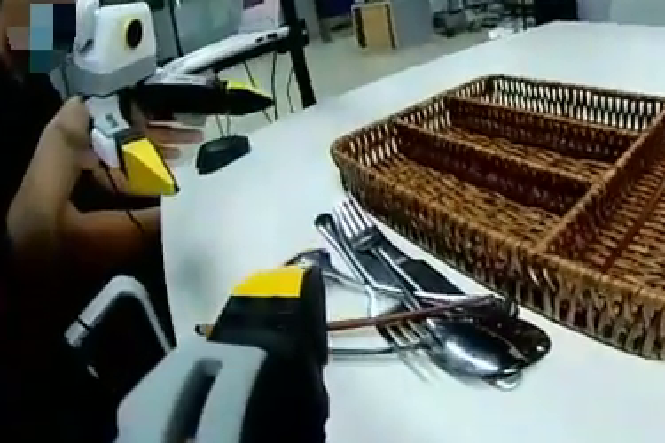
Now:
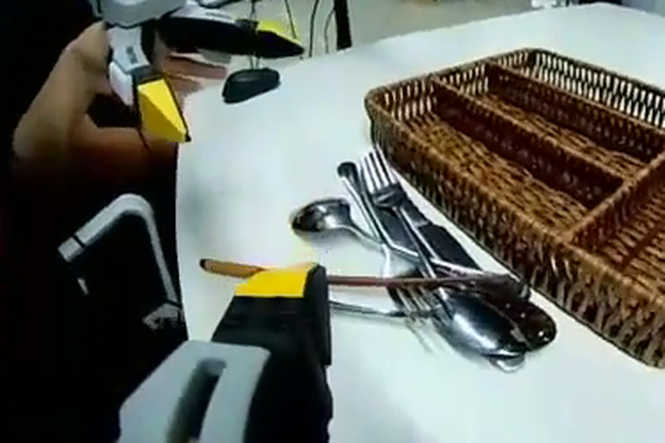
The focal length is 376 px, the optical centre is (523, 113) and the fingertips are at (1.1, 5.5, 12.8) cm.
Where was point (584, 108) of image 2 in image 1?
[545, 124]
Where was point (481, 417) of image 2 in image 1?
[484, 435]
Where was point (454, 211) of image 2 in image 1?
[431, 243]
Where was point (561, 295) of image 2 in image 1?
[548, 306]
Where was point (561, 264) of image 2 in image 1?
[541, 275]
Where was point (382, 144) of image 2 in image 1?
[353, 191]
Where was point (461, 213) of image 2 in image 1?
[438, 243]
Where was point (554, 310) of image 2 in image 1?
[545, 323]
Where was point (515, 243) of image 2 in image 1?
[493, 263]
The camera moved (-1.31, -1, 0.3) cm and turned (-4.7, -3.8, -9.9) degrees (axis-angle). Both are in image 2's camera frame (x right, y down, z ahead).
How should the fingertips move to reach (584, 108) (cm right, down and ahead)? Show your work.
Same point in image 1: (545, 124)
Lens distortion: small
Without the rotation = (545, 124) rotated by (4.7, 3.8, 9.9) degrees = (570, 99)
Shift in x = 570 - 584 = -14 px
Pixels from centre = 570 - 523 = 47 px
Depth = (focal length · move right - pixels from centre · move ahead) / shift = (376 · (-1.31) - 47 · 0.3) / (-14) = (-492.56 - 14.1) / (-14) = -506.66 / (-14) = 36.2 cm
Right of the camera = (x - centre x) · depth / focal length = (584 - 523) · 36.2 / 376 = 5.9 cm
Down from the camera = (y - centre y) · depth / focal length = (108 - 113) · 36.2 / 376 = -0.5 cm
Offset = (right, down, depth) - fingertips = (5.9, -0.5, 36.2) - (1.1, 5.5, 12.8) = (4.8, -6.0, 23.4) cm
Between the fingers? no
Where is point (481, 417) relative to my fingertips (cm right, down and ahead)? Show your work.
Same point in image 1: (484, 435)
Lens distortion: too large to triangulate
Depth ≈ 13.8 cm
Right of the camera ≈ -2.1 cm
Down from the camera ≈ 14.9 cm
Offset = (right, down, depth) - fingertips = (-2.1, 14.9, 13.8) - (1.1, 5.5, 12.8) = (-3.2, 9.4, 1.0) cm
Between the fingers? no
